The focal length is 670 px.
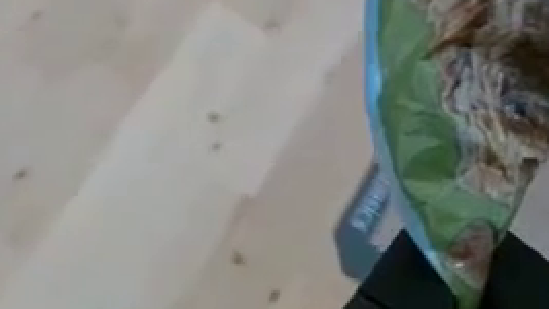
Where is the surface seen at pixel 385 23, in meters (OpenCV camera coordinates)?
(0.015, -0.017, 0.085)

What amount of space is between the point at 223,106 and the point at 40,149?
0.113 m

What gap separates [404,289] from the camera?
0.247 ft

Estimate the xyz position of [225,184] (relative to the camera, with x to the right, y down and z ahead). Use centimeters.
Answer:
(-2.9, 1.8, 43.8)

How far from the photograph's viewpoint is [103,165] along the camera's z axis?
0.436 metres

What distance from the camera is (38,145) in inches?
17.13

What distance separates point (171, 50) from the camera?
446mm

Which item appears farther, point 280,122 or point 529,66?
point 280,122

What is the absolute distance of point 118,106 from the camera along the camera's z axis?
44.0 centimetres

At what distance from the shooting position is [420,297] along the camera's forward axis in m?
0.073

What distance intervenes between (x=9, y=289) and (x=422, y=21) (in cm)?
39.7

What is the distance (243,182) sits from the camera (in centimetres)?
43.9

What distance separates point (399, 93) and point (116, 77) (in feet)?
1.243

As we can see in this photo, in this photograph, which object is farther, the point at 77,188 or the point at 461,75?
the point at 77,188

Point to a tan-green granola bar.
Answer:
[508,44]

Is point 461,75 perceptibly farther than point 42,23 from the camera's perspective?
No

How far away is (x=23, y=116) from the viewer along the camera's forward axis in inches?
17.19

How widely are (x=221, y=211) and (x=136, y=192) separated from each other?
0.174 feet
